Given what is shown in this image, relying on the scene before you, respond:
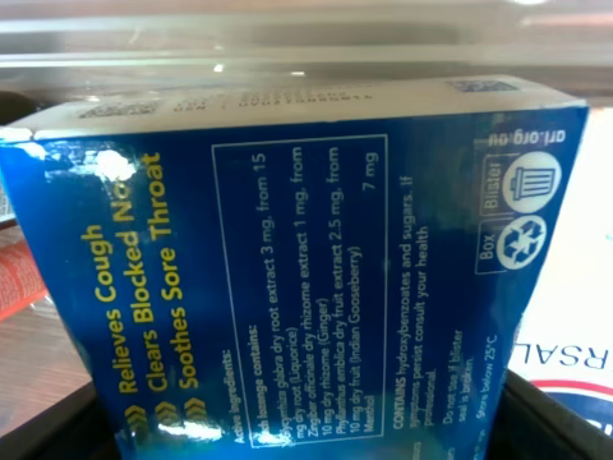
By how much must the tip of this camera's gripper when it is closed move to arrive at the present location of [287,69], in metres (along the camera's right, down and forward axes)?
(-0.007, -0.094, 0.058)

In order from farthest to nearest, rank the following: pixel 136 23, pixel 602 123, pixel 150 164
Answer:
pixel 136 23 → pixel 602 123 → pixel 150 164

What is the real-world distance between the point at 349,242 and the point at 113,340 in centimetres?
3.9

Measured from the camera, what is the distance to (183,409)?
69mm

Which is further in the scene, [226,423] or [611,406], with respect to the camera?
[611,406]

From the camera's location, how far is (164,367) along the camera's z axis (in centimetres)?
6.5

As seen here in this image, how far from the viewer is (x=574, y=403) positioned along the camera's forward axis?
11.7 centimetres

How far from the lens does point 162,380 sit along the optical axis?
0.066 m

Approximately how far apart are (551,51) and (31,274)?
0.718ft

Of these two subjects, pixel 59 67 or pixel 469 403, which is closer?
pixel 469 403

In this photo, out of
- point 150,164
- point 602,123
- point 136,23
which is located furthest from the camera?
point 136,23

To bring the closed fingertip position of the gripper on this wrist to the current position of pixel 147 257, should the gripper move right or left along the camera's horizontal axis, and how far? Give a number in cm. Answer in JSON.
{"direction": "left", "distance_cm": 2.2}

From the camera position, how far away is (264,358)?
0.066 m

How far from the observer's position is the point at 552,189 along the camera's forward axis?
0.187 feet

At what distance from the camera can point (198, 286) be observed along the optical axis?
0.060m

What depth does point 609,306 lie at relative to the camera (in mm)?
107

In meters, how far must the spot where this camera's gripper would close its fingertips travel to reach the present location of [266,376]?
0.031

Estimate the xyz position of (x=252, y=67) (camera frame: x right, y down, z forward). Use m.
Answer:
(-0.020, -0.061, 0.156)

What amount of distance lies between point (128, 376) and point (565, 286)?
10.6cm

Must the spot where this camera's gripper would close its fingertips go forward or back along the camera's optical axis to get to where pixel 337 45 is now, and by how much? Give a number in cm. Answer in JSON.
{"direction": "forward", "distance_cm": 5.3}

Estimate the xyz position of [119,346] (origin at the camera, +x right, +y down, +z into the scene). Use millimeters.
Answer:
(-29, 18, 64)

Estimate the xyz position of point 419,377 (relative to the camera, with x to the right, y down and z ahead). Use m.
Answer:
(0.019, 0.024, 0.068)

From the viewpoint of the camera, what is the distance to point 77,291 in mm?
61

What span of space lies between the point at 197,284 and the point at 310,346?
0.020m

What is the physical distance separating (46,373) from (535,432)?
246 mm

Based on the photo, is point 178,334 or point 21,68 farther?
point 21,68
